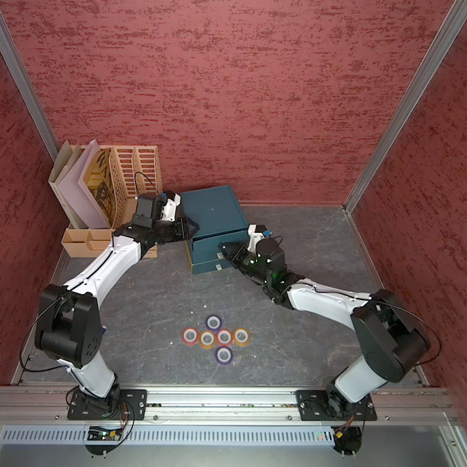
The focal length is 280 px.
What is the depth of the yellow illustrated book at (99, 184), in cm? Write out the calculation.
Edges: (96, 152), (102, 215)
Physical size ≈ 22.4 cm
Apparent size = sqrt((102 - 96)^2 + (215 - 152)^2) = 63 px
Depth = focal length * physical size / apparent size = 280 * 22.4 / 63 = 99.6 cm
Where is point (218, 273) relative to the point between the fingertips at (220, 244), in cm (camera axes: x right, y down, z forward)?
0.0, 11.0, 14.0
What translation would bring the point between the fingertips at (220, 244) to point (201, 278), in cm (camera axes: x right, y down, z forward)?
-5.8, 12.5, 13.0
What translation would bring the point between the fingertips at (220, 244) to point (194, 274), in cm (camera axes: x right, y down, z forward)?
-8.5, 11.3, 13.2
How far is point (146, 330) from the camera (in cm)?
88.8
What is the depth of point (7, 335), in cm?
81.3
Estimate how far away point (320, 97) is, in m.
0.906
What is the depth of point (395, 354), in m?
0.458
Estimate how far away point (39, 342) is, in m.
0.475
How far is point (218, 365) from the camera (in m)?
0.825
